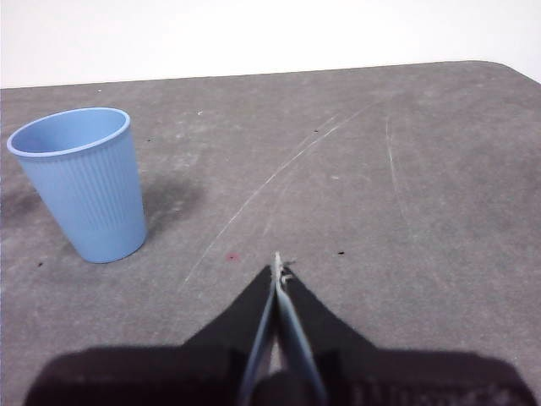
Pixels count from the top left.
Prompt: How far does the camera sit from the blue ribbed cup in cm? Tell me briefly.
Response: Close to 25.5 cm.

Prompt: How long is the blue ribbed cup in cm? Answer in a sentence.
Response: I'd say 12.2 cm.

